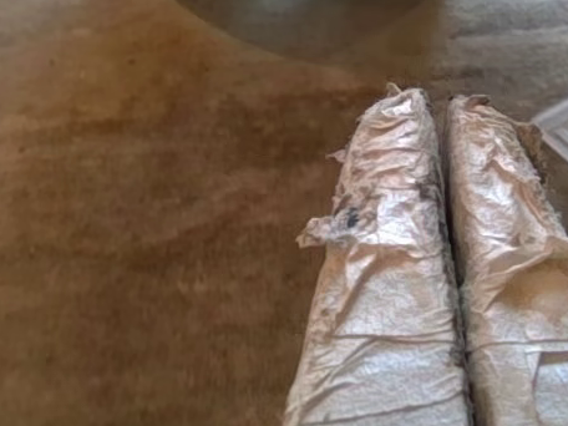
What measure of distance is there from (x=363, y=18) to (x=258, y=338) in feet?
1.952

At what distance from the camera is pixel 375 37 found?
123.6 centimetres

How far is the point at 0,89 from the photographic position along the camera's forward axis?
124.7 centimetres

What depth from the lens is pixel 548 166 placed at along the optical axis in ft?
3.362

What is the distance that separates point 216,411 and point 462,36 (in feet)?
2.268

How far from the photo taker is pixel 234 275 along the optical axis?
3.201 feet

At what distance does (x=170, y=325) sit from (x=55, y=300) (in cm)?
14.6

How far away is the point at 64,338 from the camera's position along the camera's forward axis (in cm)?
94.8

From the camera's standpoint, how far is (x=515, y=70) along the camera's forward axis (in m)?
1.156

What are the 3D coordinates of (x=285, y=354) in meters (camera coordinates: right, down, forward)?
(0.004, 0.156, 0.903)

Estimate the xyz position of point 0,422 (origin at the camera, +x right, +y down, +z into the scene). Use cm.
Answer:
(-29.4, 21.9, 88.8)

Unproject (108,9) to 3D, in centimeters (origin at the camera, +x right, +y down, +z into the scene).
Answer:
(-28.8, -33.8, 135.2)

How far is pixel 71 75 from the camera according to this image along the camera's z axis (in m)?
1.253

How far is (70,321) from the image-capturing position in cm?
95.9

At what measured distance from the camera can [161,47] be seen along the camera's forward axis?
1274 millimetres
